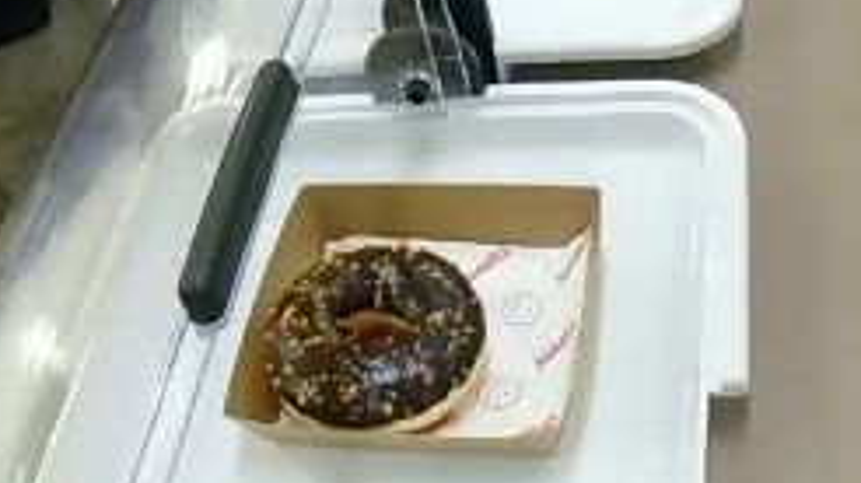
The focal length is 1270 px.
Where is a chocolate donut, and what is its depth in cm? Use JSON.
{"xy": [376, 341], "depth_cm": 52.4}
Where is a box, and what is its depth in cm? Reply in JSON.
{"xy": [498, 215], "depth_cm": 57.1}
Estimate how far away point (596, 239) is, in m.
0.551
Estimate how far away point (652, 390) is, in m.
0.514
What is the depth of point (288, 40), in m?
0.401
